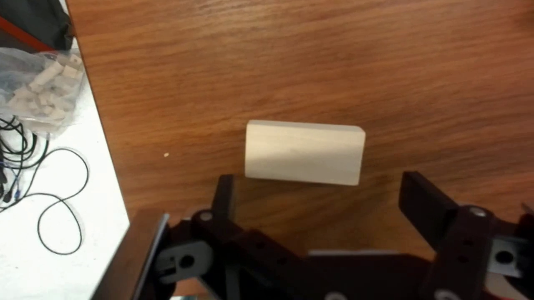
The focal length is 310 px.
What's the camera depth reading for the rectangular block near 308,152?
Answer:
0.158 m
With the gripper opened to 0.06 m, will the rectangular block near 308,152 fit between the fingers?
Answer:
yes
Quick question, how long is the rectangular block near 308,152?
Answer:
0.060 m
